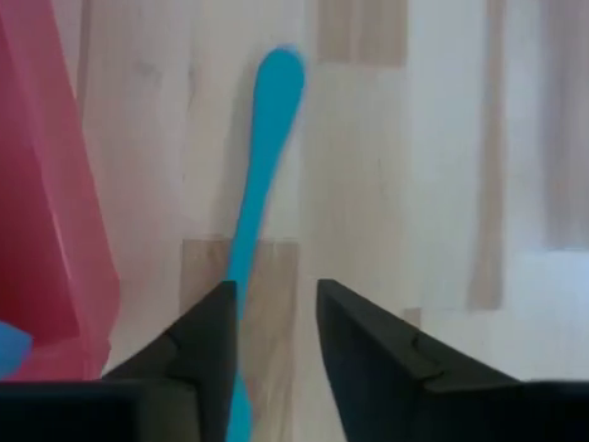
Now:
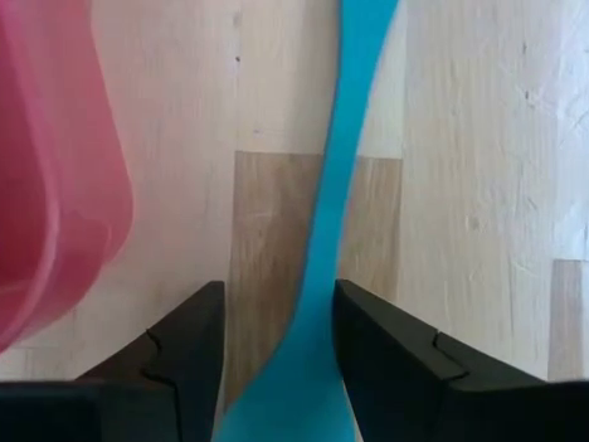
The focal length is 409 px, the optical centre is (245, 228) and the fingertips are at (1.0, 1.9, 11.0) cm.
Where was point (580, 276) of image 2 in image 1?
[420, 320]
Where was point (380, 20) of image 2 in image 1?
[277, 143]
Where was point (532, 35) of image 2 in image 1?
[384, 154]
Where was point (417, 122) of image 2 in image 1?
[307, 215]
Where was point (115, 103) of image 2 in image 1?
[100, 209]
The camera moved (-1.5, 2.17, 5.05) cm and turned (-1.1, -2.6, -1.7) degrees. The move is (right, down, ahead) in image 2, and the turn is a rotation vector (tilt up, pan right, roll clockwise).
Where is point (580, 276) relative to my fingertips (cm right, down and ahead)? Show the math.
In image 1: (420, 320)
Lens distortion: small
With the camera's turn undone = (420, 320) rotated by (1.1, 2.6, 1.7) degrees = (439, 319)
Disparity in x = 439 - 580 = -141 px
Pixels from centre = 439 - 245 = 194 px
Depth = (focal length × move right - pixels from centre × move ahead) / disparity = (409 × (-1.5) - 194 × 5.05) / (-141) = (-613.5 - 979.7) / (-141) = -1593.2 / (-141) = 11.3 cm
Right of the camera ≈ 9.4 cm
Down from the camera ≈ 1.4 cm
Offset = (right, down, depth) - fingertips = (9.4, 1.4, 11.3) - (1.0, 1.9, 11.0) = (8.4, -0.5, 0.3) cm
Between the fingers? no
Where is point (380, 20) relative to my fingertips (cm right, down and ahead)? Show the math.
In image 1: (277, 143)
Lens distortion: small
With the camera's turn undone = (277, 143) rotated by (1.1, 2.6, 1.7) degrees = (299, 136)
Disparity in y = 136 - 20 = 116 px
Pixels from centre = 136 - 228 = -92 px
Depth = (focal length × move down - pixels from centre × move ahead) / disparity = (409 × 2.17 - (-92) × 5.05) / 116 = (887.53 - (-464.6)) / 116 = 1352.13 / 116 = 11.7 cm
Right of the camera = (x - centre x) × depth / focal length = (380 - 245) × 11.7 / 409 = 3.9 cm
Down from the camera = (y - centre y) × depth / focal length = (20 - 228) × 11.7 / 409 = -6.0 cm
Offset = (right, down, depth) - fingertips = (3.9, -6.0, 11.7) - (1.0, 1.9, 11.0) = (2.9, -7.9, 0.7) cm
Between the fingers? no
